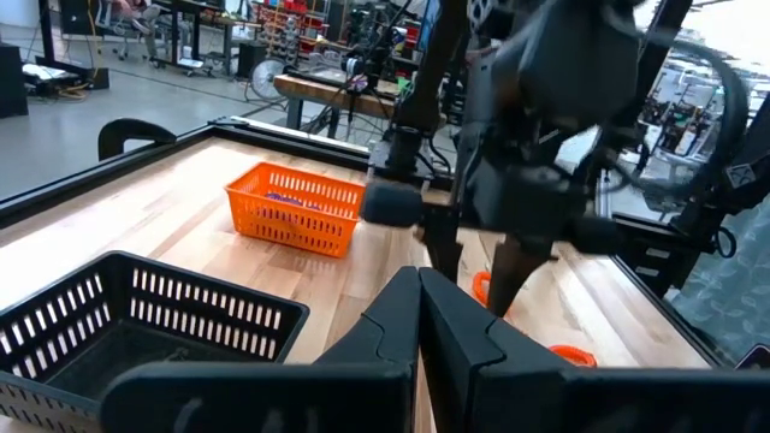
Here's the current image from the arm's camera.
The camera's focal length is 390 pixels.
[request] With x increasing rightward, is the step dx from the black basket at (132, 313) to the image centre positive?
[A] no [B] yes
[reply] [B] yes
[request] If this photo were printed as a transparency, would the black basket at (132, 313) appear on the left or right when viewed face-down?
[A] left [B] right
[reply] [B] right
